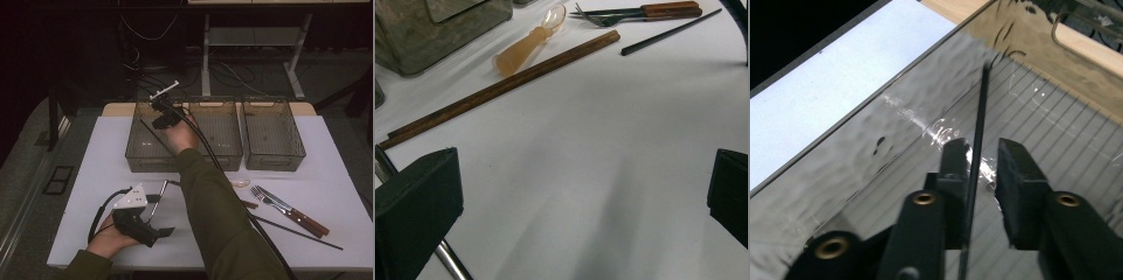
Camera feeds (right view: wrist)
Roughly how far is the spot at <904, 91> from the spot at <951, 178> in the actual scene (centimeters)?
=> Around 10.6 centimeters
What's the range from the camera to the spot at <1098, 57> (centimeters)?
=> Around 19.2 centimeters
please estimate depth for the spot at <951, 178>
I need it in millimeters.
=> Around 78 millimeters
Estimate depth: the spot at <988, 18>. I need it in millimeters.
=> Around 189 millimeters
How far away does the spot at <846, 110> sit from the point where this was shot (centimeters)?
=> Around 24.6 centimeters
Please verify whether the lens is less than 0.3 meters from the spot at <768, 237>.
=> Yes
